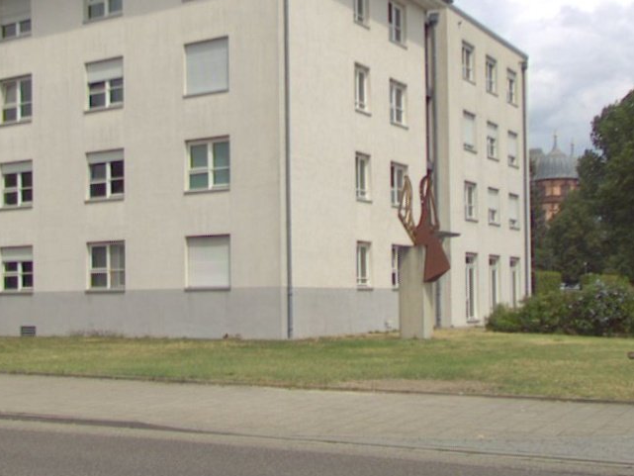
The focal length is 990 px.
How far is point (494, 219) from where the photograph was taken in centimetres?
4335

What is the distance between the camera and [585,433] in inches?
434

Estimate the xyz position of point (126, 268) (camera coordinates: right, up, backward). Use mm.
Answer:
(-5663, -876, -28787)

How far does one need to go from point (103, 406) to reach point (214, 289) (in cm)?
1344

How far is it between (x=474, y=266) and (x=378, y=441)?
30.5m

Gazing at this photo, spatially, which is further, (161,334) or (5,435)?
(161,334)

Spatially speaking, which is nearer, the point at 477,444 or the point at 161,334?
the point at 477,444

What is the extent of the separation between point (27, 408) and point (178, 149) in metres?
14.9

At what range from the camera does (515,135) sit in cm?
4609

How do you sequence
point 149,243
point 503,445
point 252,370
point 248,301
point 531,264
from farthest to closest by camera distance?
point 531,264 → point 149,243 → point 248,301 → point 252,370 → point 503,445

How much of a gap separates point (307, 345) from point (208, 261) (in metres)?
4.13

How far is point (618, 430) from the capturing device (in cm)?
1130

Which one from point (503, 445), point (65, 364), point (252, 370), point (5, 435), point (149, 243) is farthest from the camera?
point (149, 243)

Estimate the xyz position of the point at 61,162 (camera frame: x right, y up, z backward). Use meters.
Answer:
(-7.95, 2.29, -30.13)

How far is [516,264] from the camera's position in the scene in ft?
150

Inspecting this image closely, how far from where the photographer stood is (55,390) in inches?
647

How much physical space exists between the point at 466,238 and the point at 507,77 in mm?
9773

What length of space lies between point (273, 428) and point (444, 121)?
27.8 meters

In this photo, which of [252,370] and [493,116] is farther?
[493,116]

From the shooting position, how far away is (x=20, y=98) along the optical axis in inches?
1240

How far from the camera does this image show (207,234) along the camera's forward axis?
2752 centimetres

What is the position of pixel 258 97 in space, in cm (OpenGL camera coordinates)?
(-162, 370, -2693)

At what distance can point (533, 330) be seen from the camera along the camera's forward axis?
3256cm
